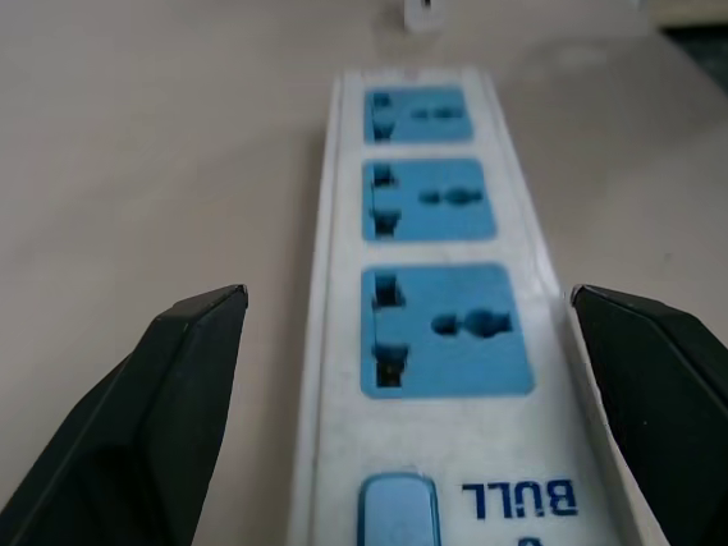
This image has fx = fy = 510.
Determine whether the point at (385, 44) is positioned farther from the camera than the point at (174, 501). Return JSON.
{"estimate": true}
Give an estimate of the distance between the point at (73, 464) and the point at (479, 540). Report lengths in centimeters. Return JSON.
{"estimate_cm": 5.6}
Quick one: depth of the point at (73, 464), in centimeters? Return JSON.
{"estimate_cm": 5.7}
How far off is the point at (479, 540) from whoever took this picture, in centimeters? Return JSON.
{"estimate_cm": 7.5}
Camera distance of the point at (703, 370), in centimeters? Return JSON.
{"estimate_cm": 6.7}
